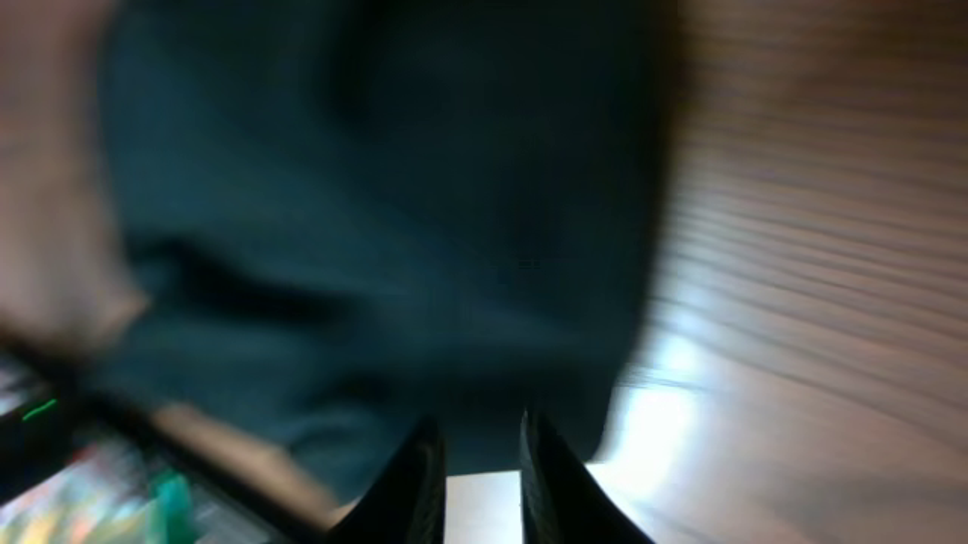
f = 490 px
How far off is the dark fabric @ (384,156) from the hand's fingertips?
[1] 11.7 centimeters
[2] 23.8 centimeters
[3] 48.2 centimeters
[1] 11.7 centimeters
